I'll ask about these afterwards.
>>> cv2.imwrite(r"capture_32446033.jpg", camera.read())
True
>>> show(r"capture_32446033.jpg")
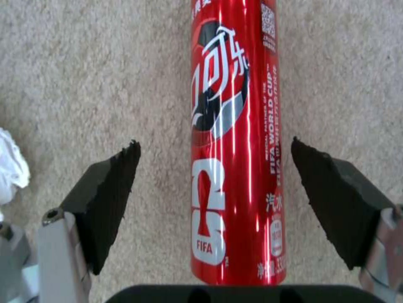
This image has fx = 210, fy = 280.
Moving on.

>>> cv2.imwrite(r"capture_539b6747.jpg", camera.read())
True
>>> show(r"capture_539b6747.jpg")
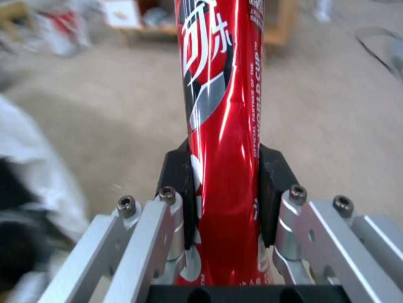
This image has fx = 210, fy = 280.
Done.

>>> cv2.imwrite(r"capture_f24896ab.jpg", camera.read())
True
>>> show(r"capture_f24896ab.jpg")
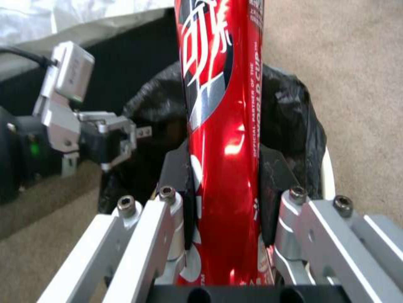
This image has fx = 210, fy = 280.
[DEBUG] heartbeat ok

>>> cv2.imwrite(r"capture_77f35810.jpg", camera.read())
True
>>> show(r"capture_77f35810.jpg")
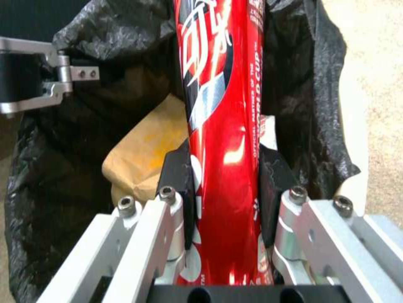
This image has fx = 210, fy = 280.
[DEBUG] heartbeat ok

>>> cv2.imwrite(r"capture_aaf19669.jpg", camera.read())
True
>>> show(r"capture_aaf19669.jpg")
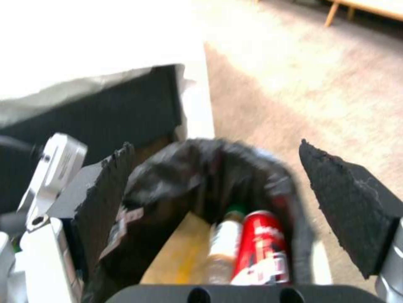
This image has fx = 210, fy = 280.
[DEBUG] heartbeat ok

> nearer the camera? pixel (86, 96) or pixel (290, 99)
Pixel (86, 96) is closest.
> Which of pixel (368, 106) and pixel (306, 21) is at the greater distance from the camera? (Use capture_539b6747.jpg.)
Pixel (306, 21) lies farther out.
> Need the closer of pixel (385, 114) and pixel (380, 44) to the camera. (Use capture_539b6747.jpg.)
The nearer one is pixel (385, 114).
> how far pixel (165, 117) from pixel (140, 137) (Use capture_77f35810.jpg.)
About 37mm.
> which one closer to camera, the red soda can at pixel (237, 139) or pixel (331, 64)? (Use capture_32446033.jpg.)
It looks like the red soda can at pixel (237, 139) is nearer.
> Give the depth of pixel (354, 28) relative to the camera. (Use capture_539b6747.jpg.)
1510mm.
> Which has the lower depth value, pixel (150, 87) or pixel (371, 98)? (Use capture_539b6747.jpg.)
Pixel (371, 98) is the nearer one.
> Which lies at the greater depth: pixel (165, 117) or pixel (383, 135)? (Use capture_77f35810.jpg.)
That's pixel (383, 135).
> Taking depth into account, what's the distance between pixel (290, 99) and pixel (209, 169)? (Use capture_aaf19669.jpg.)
About 794mm apart.
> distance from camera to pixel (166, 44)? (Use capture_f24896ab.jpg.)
It's about 511mm away.
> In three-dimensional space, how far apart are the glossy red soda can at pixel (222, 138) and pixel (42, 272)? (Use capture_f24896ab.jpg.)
That's roughly 756mm.
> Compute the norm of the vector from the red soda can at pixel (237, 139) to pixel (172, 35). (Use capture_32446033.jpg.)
Roughly 104mm.
